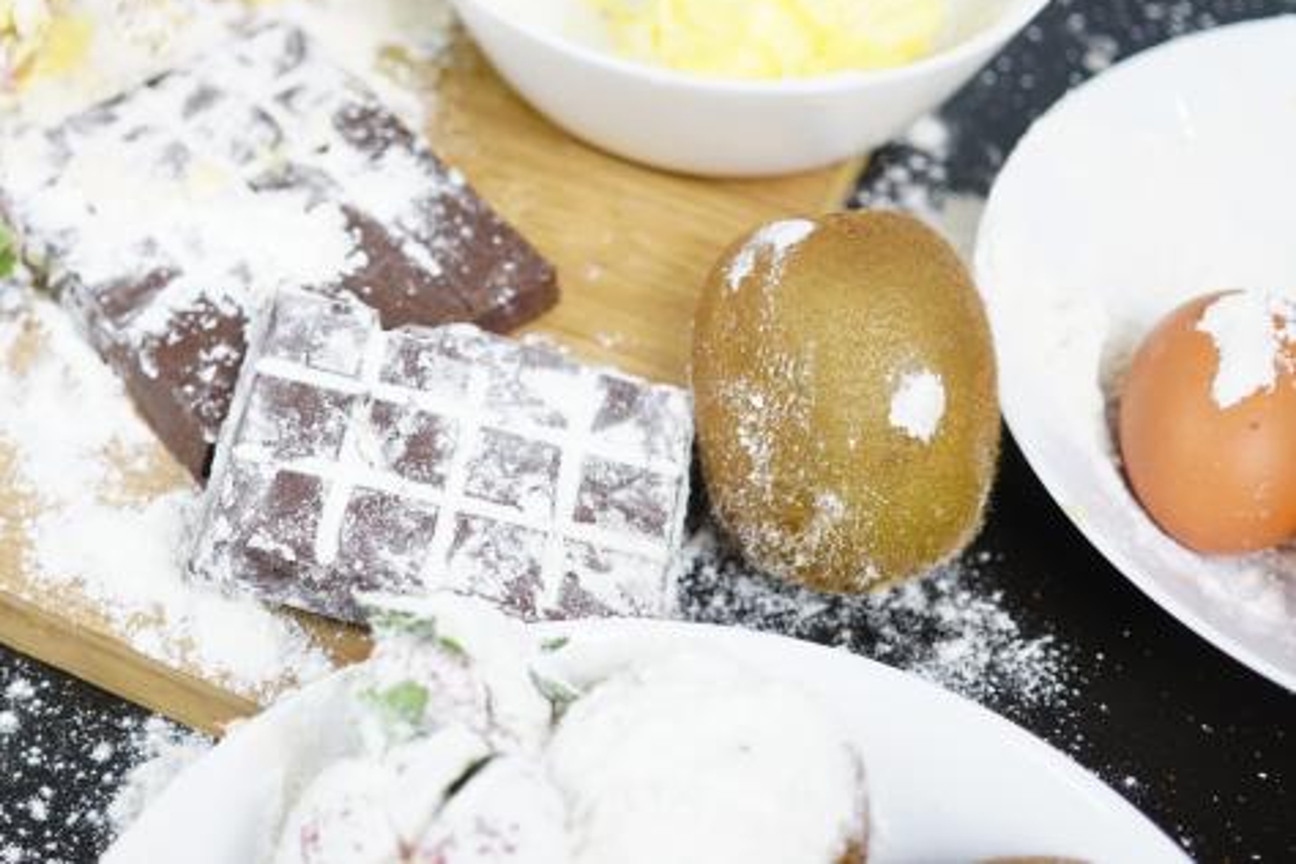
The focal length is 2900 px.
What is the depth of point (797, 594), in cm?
56.5
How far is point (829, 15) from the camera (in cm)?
60.9
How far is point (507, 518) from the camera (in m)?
0.546
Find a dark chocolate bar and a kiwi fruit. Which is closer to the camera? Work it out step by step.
Dark chocolate bar: pixel (252, 222), depth: about 60.6 cm
Kiwi fruit: pixel (846, 400), depth: about 53.4 cm
Compare the depths: 53.4 < 60.6
Closer to the camera: kiwi fruit
